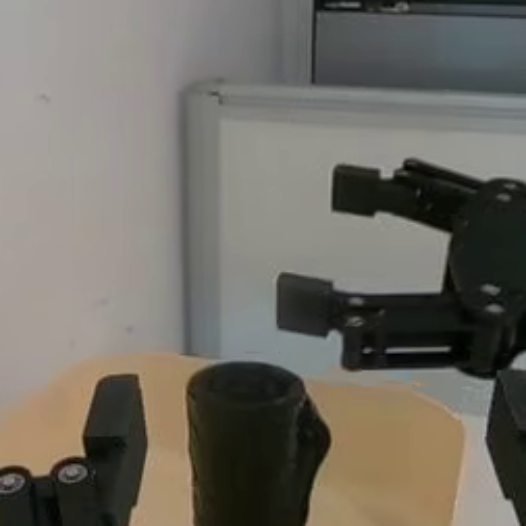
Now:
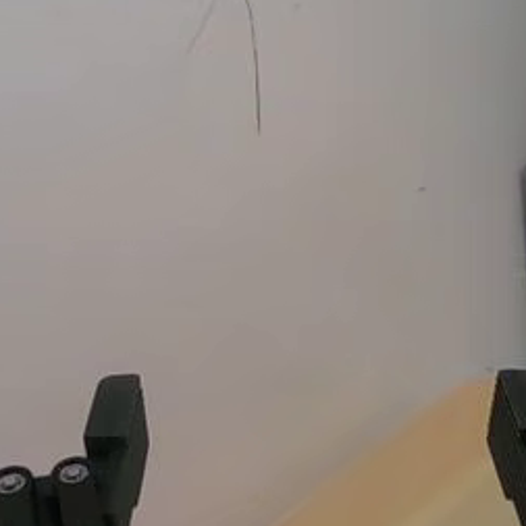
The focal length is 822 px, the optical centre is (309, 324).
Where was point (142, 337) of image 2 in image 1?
out of view
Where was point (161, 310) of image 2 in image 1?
out of view
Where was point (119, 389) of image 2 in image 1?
on the gripper
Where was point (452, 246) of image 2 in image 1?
[89, 167]
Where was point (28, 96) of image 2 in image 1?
out of view
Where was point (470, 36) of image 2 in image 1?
out of view
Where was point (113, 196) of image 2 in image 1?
out of view
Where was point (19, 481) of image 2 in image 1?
on the gripper
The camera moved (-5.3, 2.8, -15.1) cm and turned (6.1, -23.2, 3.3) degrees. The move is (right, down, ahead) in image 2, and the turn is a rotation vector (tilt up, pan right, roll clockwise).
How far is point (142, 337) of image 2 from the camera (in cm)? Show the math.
In image 1: out of view, so can't triangulate
Depth by eye ~ 50.8 cm
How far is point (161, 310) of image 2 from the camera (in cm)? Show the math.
In image 1: out of view, so can't triangulate
Depth by eye ~ 52.1 cm
